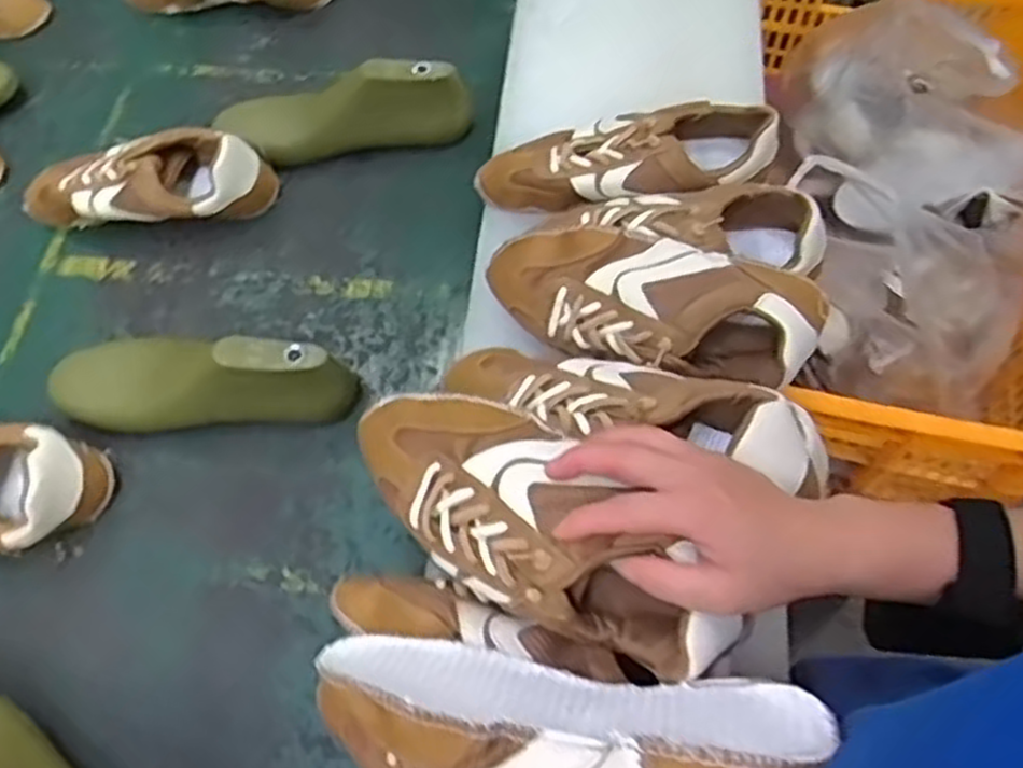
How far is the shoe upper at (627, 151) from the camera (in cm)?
70.4
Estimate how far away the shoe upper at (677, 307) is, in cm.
62.5
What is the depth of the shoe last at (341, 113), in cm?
80.8
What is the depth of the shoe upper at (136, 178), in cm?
80.1
